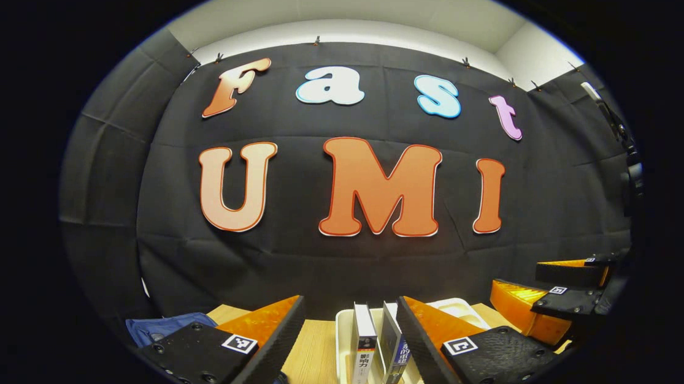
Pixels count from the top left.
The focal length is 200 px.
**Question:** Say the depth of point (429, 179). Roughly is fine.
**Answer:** around 55 cm

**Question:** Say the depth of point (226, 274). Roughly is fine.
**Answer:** around 58 cm

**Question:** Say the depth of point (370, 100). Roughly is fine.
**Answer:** around 60 cm

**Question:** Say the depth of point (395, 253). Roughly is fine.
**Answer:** around 56 cm

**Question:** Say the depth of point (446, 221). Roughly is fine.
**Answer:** around 56 cm

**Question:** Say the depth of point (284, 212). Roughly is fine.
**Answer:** around 56 cm

